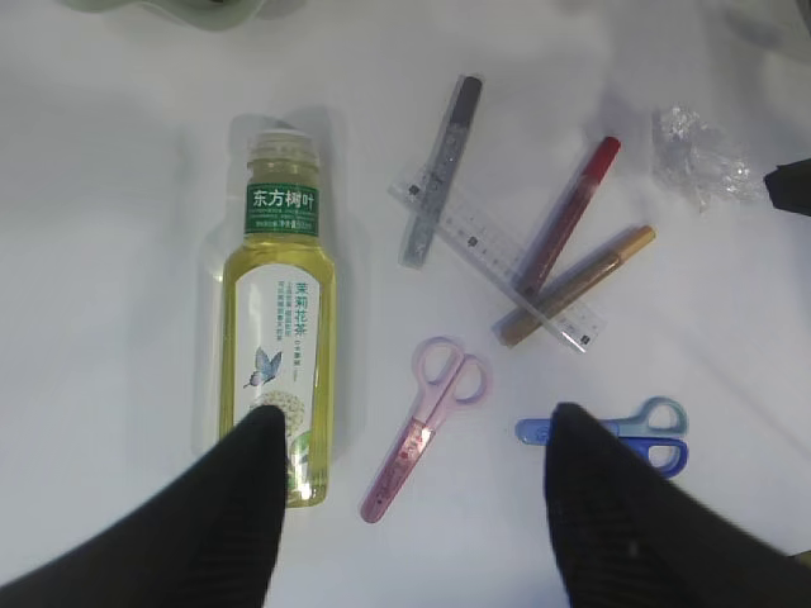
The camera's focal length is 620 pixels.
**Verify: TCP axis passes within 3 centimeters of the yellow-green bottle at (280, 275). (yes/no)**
no

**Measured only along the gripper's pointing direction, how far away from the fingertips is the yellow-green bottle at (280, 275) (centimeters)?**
About 20.6 centimeters, forward only.

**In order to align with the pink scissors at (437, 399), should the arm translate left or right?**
My answer: right.

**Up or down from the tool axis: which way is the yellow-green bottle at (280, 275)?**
It's down.

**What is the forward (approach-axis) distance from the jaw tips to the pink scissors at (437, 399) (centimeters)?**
Looks like 25.0 centimeters.

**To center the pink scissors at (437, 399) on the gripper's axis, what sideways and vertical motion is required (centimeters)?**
The gripper should go 1.6 centimeters right and 13.9 centimeters down.

